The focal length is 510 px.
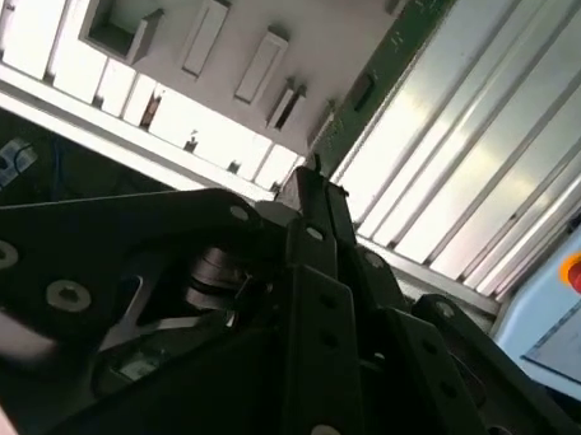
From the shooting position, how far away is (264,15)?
35.9 cm

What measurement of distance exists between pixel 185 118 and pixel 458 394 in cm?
35.4

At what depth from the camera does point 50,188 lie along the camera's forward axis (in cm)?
134.1

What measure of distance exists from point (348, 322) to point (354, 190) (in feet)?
1.140

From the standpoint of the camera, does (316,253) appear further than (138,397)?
Yes

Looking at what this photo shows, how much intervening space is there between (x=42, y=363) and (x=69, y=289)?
0.036 feet

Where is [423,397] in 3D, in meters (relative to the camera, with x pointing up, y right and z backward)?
(-0.030, 0.022, -0.082)

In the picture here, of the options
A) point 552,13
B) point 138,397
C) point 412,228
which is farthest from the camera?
point 412,228

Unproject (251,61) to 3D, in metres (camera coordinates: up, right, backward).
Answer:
(0.112, -0.028, -0.366)

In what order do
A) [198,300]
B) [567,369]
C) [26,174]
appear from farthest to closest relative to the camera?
1. [26,174]
2. [567,369]
3. [198,300]

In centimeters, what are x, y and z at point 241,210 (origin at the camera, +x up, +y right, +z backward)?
(0.2, -1.2, -11.9)

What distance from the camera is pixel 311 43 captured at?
36.8 cm

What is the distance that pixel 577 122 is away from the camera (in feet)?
1.327

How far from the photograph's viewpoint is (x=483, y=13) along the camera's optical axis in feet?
1.199

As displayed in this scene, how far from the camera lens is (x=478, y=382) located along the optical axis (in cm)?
10.8

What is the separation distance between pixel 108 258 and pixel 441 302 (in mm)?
83

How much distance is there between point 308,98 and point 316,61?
0.092 ft

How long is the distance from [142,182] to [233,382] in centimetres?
131.6

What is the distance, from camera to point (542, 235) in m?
0.454

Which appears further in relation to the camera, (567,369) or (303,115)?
(567,369)

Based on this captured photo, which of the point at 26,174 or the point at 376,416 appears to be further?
the point at 26,174

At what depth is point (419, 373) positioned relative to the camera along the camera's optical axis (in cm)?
8.7

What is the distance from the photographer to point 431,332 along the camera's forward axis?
102 millimetres
